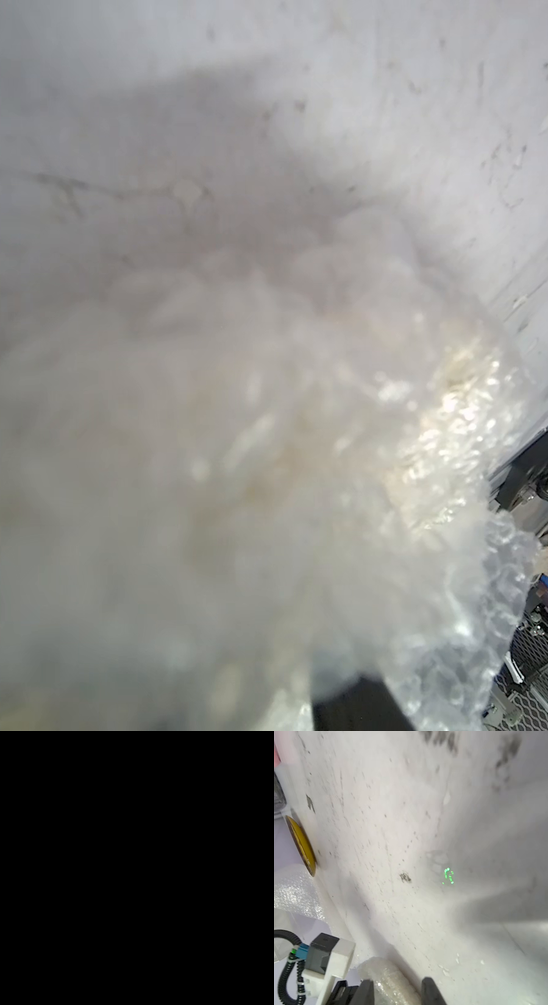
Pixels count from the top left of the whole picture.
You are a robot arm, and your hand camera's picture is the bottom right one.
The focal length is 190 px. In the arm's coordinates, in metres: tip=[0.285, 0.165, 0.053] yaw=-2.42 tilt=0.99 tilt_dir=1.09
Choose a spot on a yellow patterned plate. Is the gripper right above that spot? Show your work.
Yellow patterned plate: at (303, 846)
Where the gripper would land: (458, 942)
Gap right in the image: about -0.395 m
Gap up in the image: about -0.148 m (measured in the arm's xy plane; from this camera angle, the point appears above the landing spot)
Image right, in the arm's axes = (cos(yaw), sin(yaw)) = (cos(-2.42), sin(-2.42)) = (-0.751, -0.661)
Image up, in the arm's axes = (-sin(yaw), cos(yaw)) = (0.661, -0.751)
Move = gap right * image right + gap up * image up = -0.395 * (-0.751, -0.661) + (-0.148) * (0.661, -0.751) = (0.199, 0.372) m
Target = tip + move = (0.285, 0.165) + (0.199, 0.372) = (0.484, 0.537) m
Length of the move = sqrt(0.199^2 + 0.372^2) = 0.422 m
Lined up (within 0.02 m)? 0.422 >= 0.02, so no
